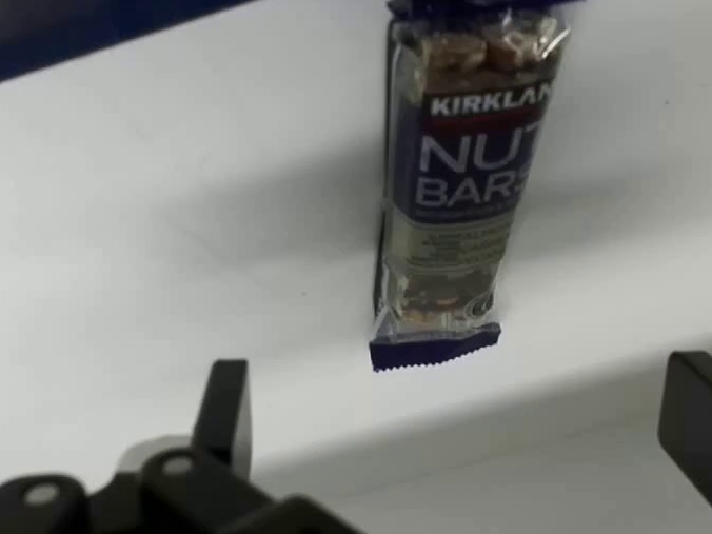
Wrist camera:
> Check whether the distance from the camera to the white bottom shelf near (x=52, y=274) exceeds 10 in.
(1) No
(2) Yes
1
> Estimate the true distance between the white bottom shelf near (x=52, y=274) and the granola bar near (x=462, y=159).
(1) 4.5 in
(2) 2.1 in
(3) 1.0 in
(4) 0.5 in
1
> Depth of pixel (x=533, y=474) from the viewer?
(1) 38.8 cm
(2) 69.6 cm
1
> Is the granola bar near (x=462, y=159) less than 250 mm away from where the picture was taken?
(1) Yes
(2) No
1
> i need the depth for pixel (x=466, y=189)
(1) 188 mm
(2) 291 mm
1
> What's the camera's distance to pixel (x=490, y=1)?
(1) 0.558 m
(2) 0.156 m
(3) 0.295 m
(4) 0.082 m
2
